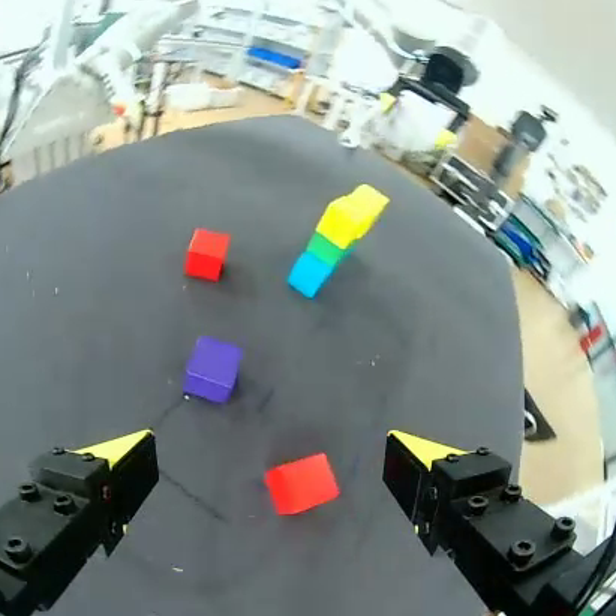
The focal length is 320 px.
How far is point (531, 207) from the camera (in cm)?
284.6
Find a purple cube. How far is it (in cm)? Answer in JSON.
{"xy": [213, 369], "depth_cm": 19.0}
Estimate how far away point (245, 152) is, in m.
0.454
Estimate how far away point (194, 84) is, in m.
2.364
